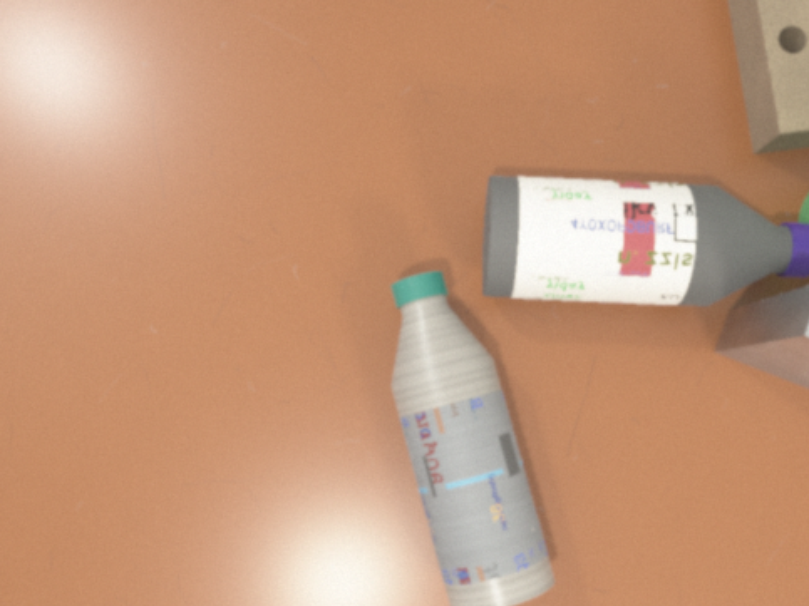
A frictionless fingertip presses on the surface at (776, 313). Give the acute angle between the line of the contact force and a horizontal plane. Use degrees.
0 deg.

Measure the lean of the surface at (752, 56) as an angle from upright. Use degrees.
0 deg.

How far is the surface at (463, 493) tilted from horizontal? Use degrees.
13 deg.

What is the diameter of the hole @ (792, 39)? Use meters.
0.016 m.

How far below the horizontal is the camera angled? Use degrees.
83 deg.

